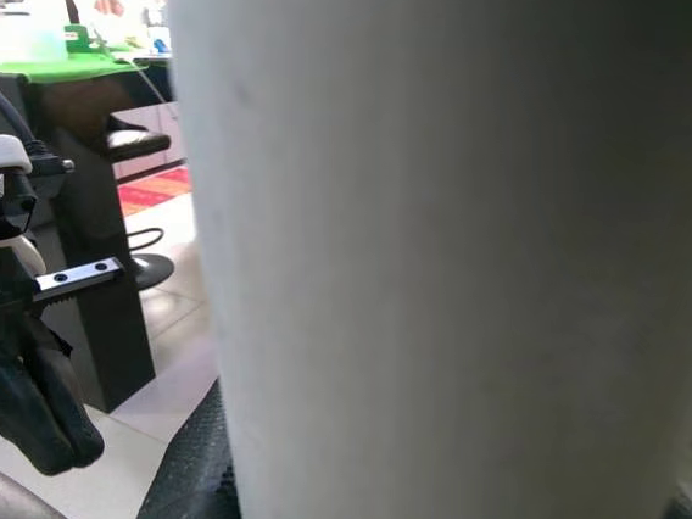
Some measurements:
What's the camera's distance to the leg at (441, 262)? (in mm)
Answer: 49 mm.
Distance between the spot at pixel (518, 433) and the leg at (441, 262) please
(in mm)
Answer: 22 mm.
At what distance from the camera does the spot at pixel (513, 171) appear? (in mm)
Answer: 45 mm.
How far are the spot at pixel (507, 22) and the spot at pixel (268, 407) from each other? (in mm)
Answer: 49 mm.
